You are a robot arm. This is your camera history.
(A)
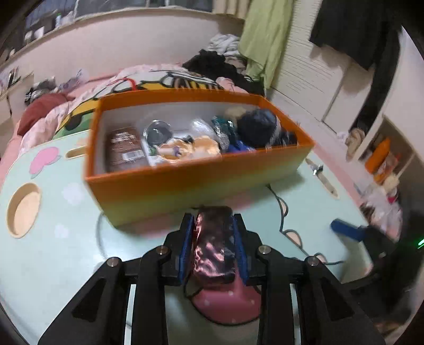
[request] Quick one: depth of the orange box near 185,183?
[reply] 0.122m.
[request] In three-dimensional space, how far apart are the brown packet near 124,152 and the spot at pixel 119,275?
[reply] 0.139m.
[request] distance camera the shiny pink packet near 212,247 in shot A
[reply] 0.098m.
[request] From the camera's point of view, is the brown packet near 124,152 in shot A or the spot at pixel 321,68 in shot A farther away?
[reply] The spot at pixel 321,68 in shot A.
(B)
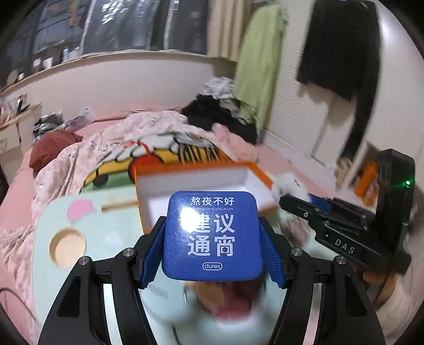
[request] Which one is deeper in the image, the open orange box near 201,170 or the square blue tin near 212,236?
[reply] The open orange box.
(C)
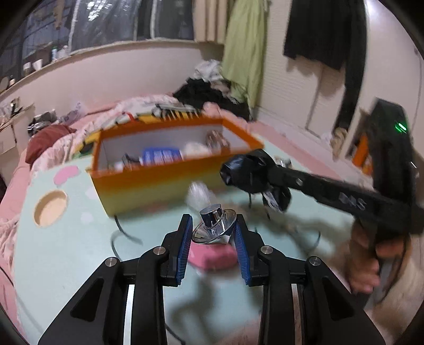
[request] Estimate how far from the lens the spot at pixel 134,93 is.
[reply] 1.148m.
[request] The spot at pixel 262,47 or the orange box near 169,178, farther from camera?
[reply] The spot at pixel 262,47.
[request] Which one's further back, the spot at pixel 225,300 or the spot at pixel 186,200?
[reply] The spot at pixel 186,200.
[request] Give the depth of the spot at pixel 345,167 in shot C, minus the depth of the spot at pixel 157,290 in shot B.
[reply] 0.506m.
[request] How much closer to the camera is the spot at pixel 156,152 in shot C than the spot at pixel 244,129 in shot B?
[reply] 0.847m.
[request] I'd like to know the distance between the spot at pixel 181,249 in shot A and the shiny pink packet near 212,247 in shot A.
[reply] 0.026m.
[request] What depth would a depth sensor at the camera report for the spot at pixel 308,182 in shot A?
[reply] 0.228m.
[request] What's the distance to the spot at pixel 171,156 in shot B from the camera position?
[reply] 0.352m.
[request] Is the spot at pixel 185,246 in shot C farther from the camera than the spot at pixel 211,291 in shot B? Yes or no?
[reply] No.
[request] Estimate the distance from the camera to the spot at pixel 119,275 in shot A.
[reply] 0.058m.
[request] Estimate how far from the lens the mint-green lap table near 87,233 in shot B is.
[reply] 0.193m.
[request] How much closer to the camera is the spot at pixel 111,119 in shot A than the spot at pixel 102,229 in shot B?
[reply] 0.045m.
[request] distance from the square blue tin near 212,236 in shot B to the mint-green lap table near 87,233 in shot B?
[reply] 0.224m.
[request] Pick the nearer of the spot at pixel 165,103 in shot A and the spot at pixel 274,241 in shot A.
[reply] The spot at pixel 274,241 in shot A.
